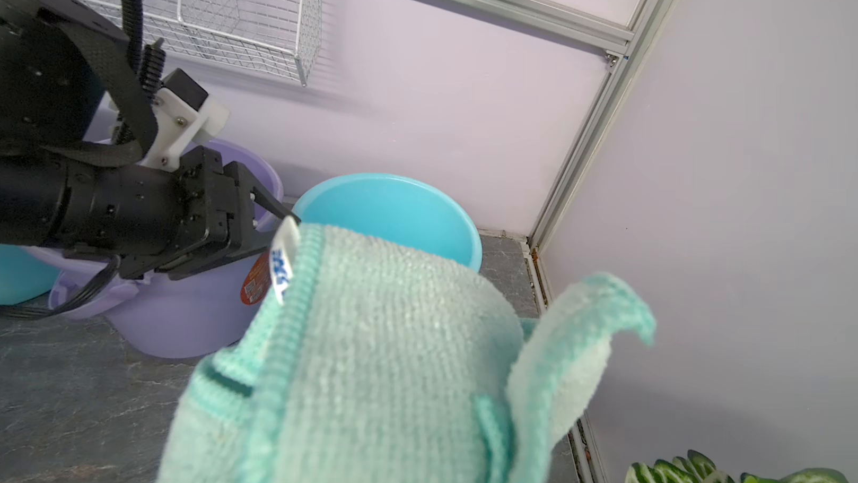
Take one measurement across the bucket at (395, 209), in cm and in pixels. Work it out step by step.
Real size ≈ 20.9 cm
Edge pixels: (313, 187), (478, 235)
Size in pixels = √((478 − 313)² + (235 − 187)²) = 172 px
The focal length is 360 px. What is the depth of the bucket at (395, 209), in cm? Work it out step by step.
Distance from the camera = focal length × real size / size in pixels = 360 × 20.9 / 172 = 43.7 cm
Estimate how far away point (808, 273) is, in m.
0.32
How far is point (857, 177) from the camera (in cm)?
29.6
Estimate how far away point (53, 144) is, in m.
0.18
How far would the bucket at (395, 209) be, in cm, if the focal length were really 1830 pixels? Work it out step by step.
Distance from the camera = focal length × real size / size in pixels = 1830 × 20.9 / 172 = 222.4 cm
